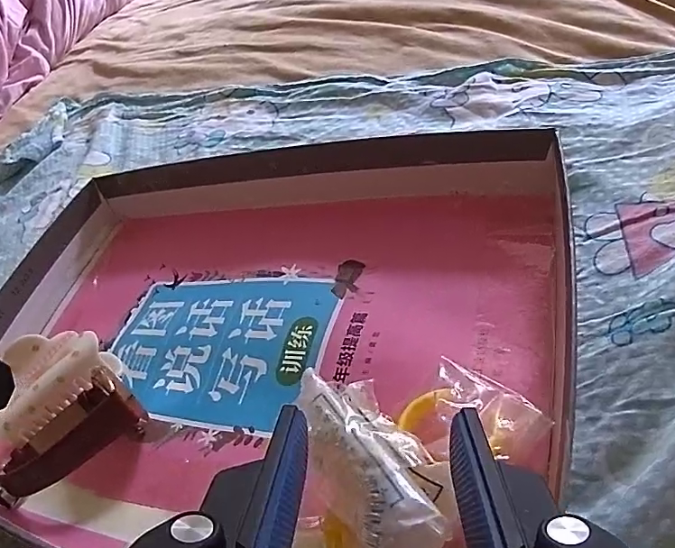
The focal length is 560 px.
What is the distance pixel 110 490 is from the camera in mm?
213

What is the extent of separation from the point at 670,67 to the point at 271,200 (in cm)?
28.3

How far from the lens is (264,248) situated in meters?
0.30

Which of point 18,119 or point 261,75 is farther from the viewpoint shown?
point 18,119

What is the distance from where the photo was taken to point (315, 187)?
0.31 m

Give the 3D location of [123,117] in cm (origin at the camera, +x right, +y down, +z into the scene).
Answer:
(-22.7, -16.5, 53.8)

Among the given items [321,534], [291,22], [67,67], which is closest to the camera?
[321,534]

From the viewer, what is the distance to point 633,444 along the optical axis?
0.536 ft

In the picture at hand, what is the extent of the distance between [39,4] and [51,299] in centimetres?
82.3

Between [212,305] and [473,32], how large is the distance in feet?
1.08

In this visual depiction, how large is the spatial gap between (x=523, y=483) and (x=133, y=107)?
1.869 feet

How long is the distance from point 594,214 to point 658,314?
0.231ft

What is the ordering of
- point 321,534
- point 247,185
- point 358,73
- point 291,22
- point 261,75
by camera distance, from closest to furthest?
1. point 321,534
2. point 247,185
3. point 358,73
4. point 261,75
5. point 291,22

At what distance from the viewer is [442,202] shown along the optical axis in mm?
283

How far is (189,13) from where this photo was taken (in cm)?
78.5

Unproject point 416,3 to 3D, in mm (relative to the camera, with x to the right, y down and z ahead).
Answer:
(76, -277, 512)

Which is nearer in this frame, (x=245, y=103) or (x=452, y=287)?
(x=452, y=287)

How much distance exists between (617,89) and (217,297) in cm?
27.9

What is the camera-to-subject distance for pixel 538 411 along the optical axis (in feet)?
0.55

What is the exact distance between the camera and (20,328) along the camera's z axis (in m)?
0.30

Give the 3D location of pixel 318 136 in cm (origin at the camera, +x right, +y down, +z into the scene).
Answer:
(-1.4, -9.5, 37.4)

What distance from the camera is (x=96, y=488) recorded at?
21.5 cm

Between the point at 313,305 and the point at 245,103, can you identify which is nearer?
the point at 313,305
